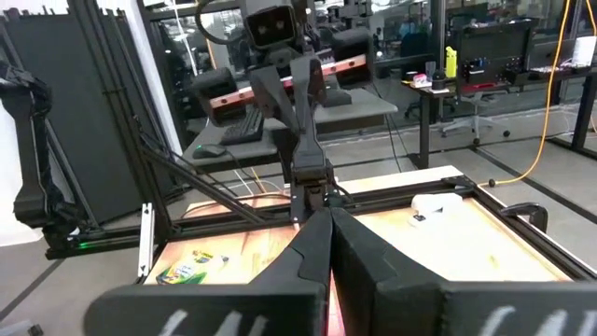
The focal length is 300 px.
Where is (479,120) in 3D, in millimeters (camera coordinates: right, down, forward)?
(2065, -560, 3514)

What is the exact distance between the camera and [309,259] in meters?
0.066

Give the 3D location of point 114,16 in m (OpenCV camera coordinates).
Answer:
(-1.833, -1.467, 2.868)

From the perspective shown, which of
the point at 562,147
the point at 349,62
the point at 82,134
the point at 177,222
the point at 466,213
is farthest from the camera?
the point at 562,147

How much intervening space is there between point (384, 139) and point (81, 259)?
10.376 ft

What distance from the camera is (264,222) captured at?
693mm

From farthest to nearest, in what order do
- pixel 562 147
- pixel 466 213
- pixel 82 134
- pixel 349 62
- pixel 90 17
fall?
pixel 562 147
pixel 82 134
pixel 466 213
pixel 90 17
pixel 349 62

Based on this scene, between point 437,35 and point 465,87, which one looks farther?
point 437,35

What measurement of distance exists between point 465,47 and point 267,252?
2.125 m

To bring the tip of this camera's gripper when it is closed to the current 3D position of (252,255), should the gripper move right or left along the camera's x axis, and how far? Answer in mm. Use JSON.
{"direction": "left", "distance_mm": 116}

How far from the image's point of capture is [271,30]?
298 millimetres

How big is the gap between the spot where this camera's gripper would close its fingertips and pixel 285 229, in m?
0.592

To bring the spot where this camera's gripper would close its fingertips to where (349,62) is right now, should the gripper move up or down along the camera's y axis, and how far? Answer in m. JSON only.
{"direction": "up", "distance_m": 0.129}

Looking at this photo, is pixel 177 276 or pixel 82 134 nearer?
pixel 177 276

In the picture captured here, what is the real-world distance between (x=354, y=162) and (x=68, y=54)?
2.739m

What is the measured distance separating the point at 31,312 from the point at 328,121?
6.868 feet

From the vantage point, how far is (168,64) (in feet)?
11.430

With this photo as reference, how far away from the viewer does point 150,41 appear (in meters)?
3.282

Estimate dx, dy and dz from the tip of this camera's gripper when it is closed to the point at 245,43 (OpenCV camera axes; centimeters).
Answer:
(-6.9, -14.4, 19.3)

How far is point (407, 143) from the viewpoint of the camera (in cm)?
341.2

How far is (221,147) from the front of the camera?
106.2 centimetres

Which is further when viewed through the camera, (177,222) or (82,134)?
(82,134)

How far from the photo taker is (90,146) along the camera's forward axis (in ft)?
8.535

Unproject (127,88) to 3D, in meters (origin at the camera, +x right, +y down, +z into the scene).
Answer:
(-0.354, -0.160, 0.596)

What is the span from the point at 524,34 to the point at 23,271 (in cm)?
392.2

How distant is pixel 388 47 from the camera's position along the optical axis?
3.478 metres

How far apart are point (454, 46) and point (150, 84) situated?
3.012m
